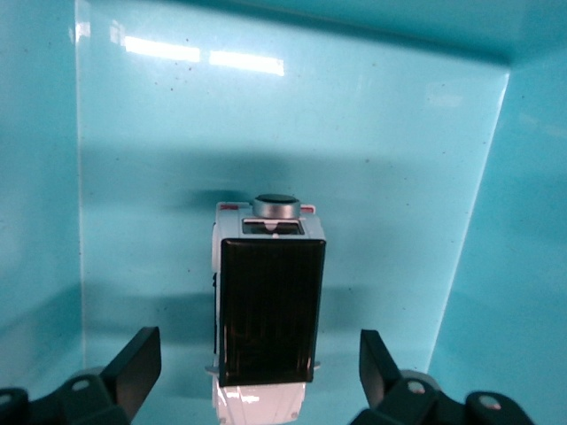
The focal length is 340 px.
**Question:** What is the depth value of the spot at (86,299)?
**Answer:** About 18.3 centimeters.

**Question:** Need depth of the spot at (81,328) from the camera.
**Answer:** About 18.6 centimeters.

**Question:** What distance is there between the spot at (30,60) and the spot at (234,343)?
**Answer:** About 13.2 centimeters.

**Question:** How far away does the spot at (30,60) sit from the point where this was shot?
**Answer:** About 12.3 centimeters.

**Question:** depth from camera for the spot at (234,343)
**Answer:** About 14.3 centimeters.

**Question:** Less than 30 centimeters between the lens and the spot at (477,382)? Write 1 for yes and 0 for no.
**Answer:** 1

